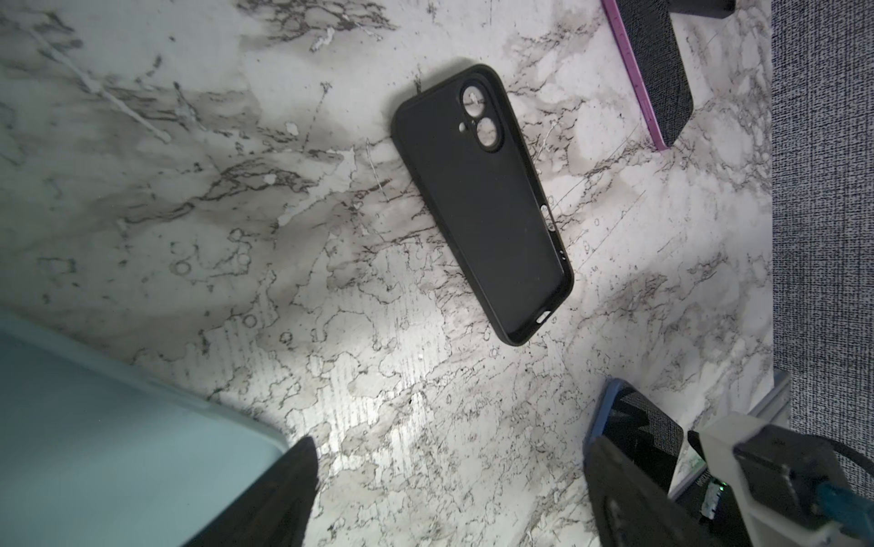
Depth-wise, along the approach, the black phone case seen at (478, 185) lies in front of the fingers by 13 cm.
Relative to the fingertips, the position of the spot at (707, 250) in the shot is higher.
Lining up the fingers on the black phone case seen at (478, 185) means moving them 2 cm right and 5 cm up.
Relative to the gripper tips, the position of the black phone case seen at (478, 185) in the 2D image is higher.
